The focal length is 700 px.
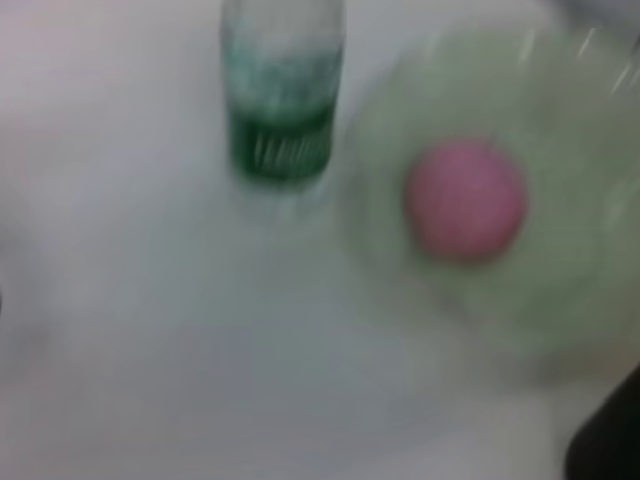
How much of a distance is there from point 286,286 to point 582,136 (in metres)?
0.205

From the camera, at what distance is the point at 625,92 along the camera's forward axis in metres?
0.414

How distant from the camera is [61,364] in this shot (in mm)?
349

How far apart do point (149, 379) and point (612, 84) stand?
309 mm

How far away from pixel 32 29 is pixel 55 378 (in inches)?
10.11

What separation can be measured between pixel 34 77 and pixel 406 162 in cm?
24.8

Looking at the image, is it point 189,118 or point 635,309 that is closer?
point 635,309

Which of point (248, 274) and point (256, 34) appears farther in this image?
point (248, 274)

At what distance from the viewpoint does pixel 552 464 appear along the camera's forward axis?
1.091 ft

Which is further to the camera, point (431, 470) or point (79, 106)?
point (79, 106)

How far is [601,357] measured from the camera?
36.5cm

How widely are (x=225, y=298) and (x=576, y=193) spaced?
0.217m

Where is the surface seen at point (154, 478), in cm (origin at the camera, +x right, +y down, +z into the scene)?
(-7.4, 10.7, 32.1)

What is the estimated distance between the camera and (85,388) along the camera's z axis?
0.343 meters

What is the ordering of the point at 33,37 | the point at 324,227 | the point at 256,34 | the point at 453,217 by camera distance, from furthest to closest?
the point at 33,37, the point at 324,227, the point at 453,217, the point at 256,34

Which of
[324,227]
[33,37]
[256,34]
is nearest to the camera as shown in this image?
[256,34]

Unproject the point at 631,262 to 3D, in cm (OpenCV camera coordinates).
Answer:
(17.5, 1.3, 39.5)

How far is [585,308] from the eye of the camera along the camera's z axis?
1.246 ft

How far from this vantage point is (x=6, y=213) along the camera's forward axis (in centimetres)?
39.7

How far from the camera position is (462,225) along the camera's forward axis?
1.156ft

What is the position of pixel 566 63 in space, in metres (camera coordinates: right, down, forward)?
(0.147, -0.105, 0.420)

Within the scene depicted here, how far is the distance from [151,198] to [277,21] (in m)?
0.149

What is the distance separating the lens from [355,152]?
366 millimetres
